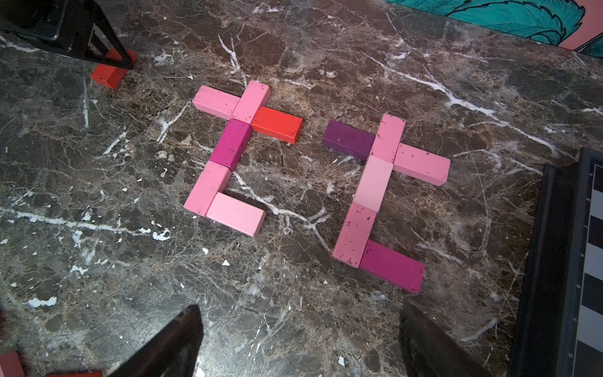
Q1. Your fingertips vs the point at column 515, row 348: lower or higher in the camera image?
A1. Higher

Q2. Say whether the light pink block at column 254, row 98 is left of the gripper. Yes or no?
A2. Yes

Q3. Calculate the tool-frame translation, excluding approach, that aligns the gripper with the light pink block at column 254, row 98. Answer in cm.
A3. 6.2 cm left and 6.7 cm up

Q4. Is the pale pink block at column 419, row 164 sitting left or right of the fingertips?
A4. Right

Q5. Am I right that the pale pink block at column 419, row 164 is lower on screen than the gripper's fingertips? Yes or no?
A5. No

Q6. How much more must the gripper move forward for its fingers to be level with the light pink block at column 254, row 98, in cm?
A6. 24.4 cm

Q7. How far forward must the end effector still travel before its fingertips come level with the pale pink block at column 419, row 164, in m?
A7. 0.176 m

